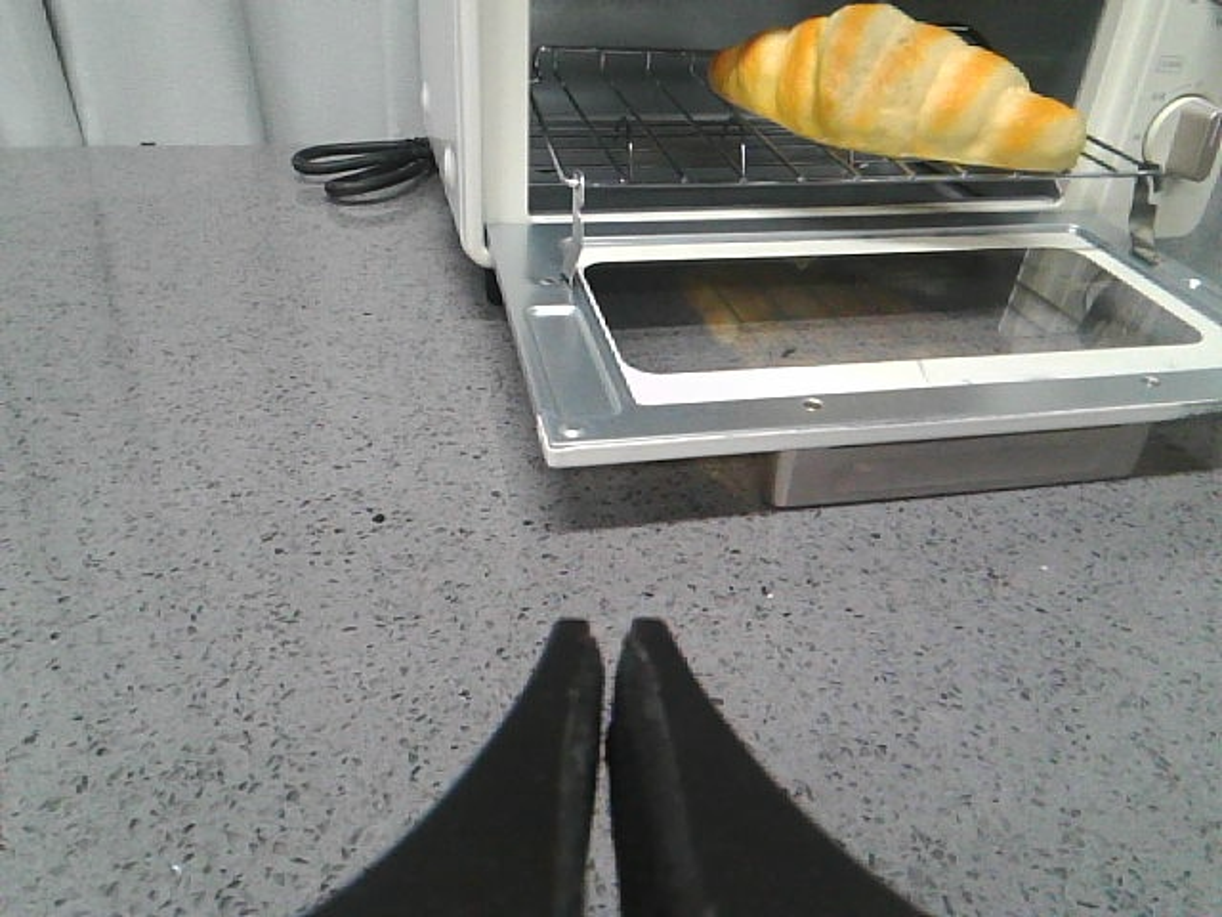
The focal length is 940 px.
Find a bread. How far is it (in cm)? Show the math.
Pixel: (863, 77)
Edge pixels: (729, 49), (1079, 117)
Span in the image = √((1079 - 729)² + (117 - 49)²) = 357 px
Actual span ≈ 14.5 cm
Distance = focal length · actual span / span in the image = 940 · 14.5 / 357 = 38.2 cm
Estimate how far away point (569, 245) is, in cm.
35.6
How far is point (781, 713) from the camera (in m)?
0.23
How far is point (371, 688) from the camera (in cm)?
23.2
